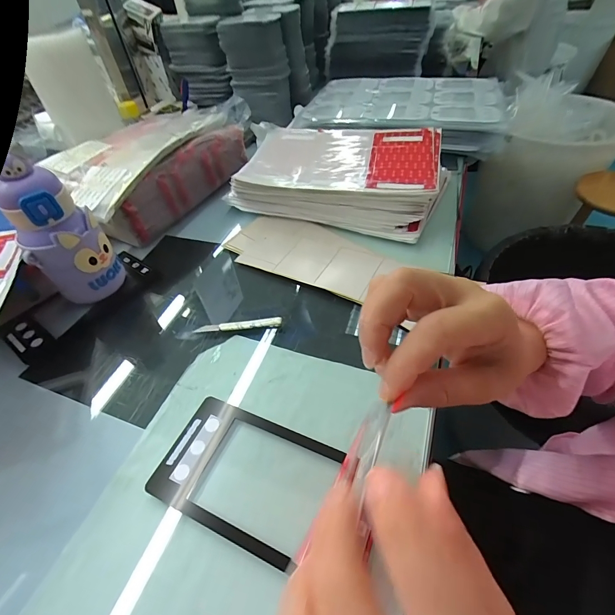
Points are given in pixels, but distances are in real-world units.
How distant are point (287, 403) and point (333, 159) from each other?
0.41m

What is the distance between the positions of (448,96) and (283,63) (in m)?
0.39

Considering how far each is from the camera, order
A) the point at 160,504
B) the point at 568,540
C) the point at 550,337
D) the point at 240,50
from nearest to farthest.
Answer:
the point at 550,337
the point at 160,504
the point at 568,540
the point at 240,50

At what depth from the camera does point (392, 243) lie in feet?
1.69

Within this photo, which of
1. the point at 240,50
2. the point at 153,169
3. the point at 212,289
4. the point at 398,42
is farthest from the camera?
the point at 212,289

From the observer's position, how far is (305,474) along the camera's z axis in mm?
306

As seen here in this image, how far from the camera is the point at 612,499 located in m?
0.25

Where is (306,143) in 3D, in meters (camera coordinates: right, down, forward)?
(-0.003, -0.303, 0.629)

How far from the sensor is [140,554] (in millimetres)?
278

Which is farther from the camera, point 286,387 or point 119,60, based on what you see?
point 119,60

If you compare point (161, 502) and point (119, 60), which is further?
point (119, 60)

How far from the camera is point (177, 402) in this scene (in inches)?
14.57

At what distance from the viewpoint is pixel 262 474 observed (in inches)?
12.15

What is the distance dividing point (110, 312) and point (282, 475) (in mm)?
397

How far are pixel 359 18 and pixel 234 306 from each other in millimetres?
1028

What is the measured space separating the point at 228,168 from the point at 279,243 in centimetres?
25.5

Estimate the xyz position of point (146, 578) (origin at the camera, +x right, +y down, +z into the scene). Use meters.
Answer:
(-0.125, 0.210, 0.263)

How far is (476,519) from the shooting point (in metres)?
0.39

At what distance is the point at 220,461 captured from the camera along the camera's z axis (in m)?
0.32

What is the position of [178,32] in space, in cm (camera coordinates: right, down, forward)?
(-29.7, -63.3, 78.4)

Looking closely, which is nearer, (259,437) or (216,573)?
(216,573)

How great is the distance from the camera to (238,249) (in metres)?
0.53

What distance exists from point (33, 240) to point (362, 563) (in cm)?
47.9
